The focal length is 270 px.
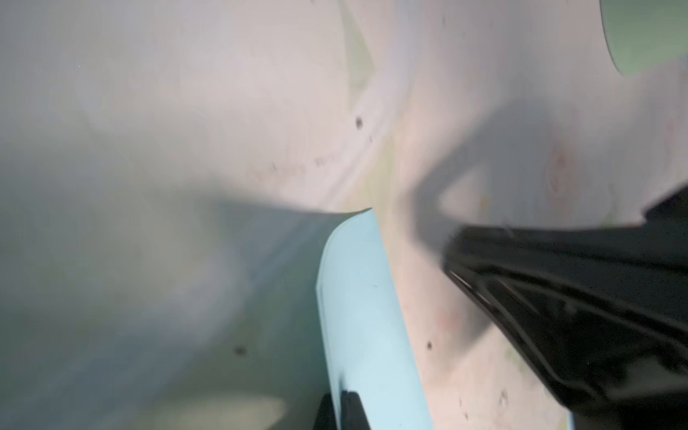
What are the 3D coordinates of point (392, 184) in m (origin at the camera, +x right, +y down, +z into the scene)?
(0.019, -0.011, 0.110)

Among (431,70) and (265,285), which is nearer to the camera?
(265,285)

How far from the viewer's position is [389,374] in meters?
0.105

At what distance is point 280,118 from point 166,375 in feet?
0.246

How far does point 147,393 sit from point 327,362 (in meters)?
0.051

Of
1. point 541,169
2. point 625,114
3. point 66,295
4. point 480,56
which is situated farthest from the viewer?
point 625,114

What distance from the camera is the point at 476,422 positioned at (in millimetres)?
135

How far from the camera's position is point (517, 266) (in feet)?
0.298

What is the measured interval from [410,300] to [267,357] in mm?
61

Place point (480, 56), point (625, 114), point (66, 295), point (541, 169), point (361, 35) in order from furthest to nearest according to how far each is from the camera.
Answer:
point (625, 114) > point (541, 169) > point (480, 56) > point (361, 35) > point (66, 295)

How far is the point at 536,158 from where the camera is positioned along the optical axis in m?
0.171

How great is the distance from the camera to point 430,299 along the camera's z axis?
0.119 meters

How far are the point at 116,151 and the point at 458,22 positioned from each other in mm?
143

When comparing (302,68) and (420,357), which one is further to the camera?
(420,357)

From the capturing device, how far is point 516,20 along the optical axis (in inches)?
6.27

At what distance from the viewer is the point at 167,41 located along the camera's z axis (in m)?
0.073

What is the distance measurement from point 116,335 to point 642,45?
0.342m

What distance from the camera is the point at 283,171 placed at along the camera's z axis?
8.7 cm

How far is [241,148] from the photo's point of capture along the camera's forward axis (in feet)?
0.266

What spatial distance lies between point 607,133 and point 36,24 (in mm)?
326

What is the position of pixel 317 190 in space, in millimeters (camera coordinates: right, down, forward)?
(-9, -7, 93)

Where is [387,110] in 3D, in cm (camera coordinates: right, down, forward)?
(1.7, -3.7, 11.0)

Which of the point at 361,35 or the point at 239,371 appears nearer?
the point at 239,371
